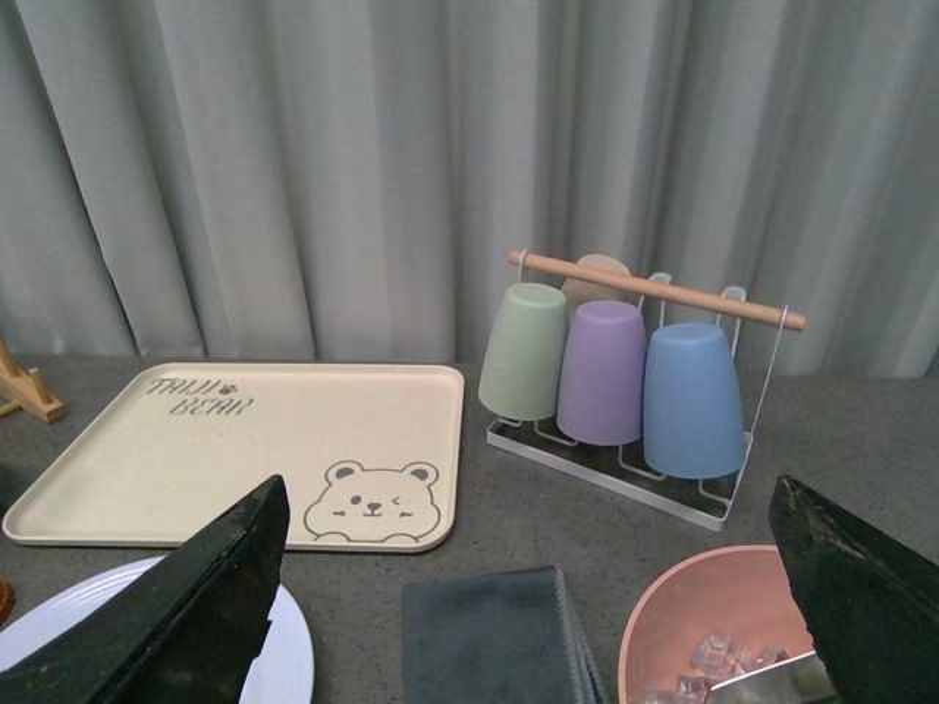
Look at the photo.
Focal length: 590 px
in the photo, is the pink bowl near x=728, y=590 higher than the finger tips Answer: no
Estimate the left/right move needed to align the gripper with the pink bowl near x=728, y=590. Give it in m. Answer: right: 0.144 metres
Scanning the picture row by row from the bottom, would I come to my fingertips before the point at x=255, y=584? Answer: no
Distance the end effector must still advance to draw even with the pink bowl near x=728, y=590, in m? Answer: 0.152 metres
